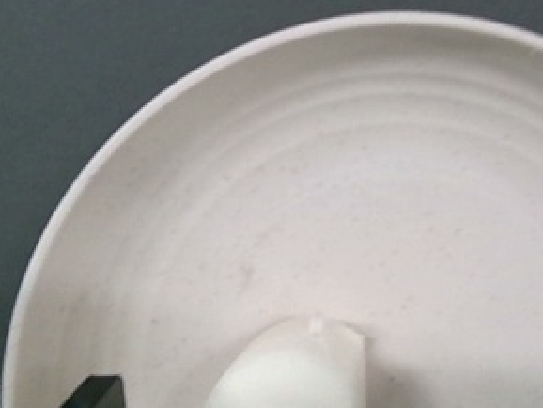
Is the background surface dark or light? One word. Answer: Dark
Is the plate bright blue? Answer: No, it's off-white.
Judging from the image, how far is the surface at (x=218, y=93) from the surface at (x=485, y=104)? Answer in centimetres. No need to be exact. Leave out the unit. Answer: 7
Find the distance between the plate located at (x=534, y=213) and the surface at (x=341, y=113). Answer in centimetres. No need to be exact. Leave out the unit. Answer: 6
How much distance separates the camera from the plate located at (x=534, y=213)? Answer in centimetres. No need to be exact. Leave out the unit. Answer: 19
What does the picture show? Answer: A pale round plate with a smooth white object on it sits on a dark grey surface, with a black tip, probably the gripper's, at the lower left.
